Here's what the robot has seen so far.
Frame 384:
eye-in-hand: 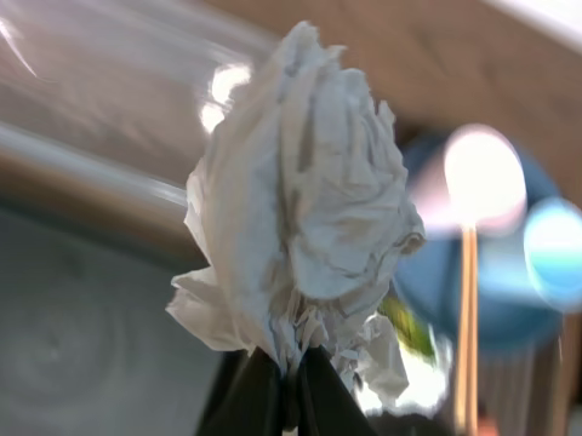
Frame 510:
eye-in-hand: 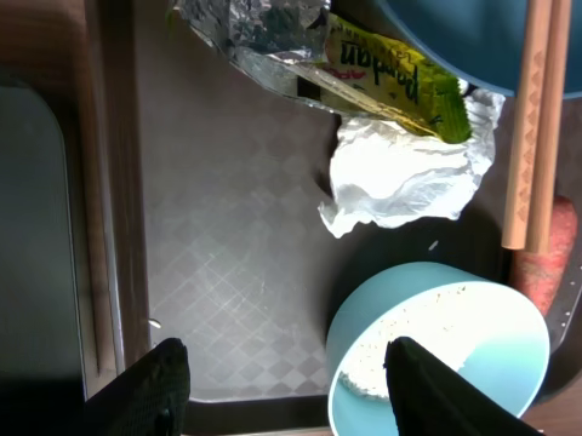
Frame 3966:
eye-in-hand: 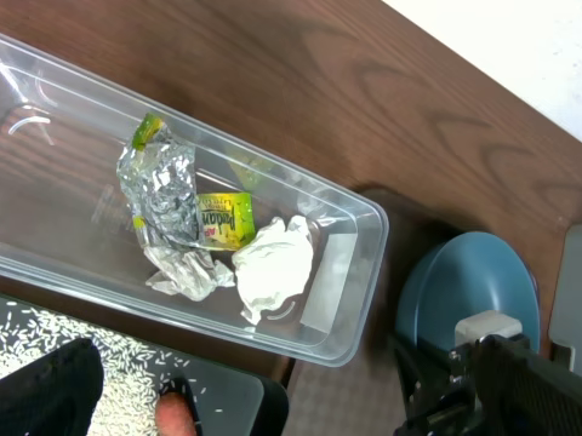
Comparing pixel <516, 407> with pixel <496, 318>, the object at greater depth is pixel <496, 318>.
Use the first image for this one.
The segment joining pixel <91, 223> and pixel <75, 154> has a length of 0.06 meters.
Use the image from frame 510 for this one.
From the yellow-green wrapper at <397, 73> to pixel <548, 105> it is 0.06 meters.
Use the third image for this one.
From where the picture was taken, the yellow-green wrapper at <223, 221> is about 0.35 meters away.
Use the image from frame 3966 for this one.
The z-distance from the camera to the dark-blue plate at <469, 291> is 0.47 meters.
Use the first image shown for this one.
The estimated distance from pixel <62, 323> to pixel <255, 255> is 0.28 meters.
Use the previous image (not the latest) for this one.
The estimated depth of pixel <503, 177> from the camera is 0.22 meters.
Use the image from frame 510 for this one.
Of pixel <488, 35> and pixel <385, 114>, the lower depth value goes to pixel <385, 114>.
